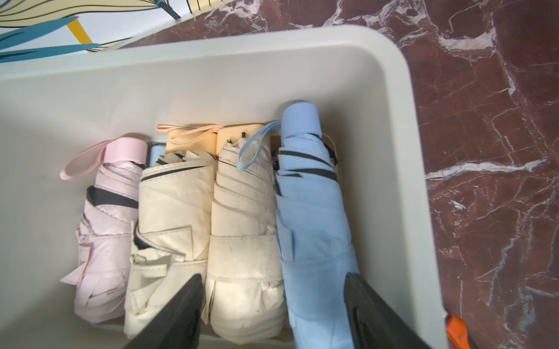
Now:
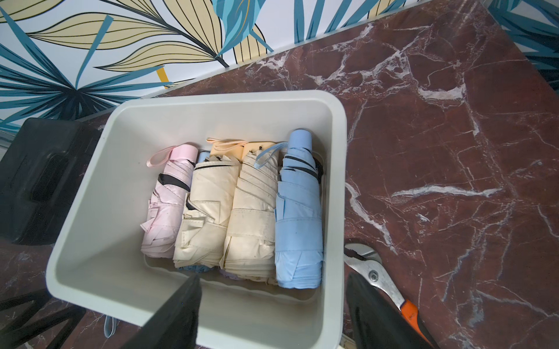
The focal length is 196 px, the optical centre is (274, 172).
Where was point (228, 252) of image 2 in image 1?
[214, 304]
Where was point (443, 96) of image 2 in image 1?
[469, 46]
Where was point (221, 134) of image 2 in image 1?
[180, 115]
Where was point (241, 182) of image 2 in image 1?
[220, 193]
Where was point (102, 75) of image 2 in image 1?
out of view
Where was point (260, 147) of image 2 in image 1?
[243, 134]
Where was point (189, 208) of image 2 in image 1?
[139, 245]
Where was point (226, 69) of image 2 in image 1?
[177, 21]
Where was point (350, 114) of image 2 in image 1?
hidden
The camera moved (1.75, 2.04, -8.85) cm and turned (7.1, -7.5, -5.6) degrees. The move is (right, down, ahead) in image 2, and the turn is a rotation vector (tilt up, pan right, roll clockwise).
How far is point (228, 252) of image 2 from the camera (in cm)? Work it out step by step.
In image 1: (214, 304)
Lens distortion: small, but non-square pixels can throw off triangulation
Depth ≈ 23.5 cm
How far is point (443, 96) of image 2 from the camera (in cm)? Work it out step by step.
In image 1: (469, 46)
Lens distortion: small, but non-square pixels can throw off triangulation
Depth ≈ 31.4 cm
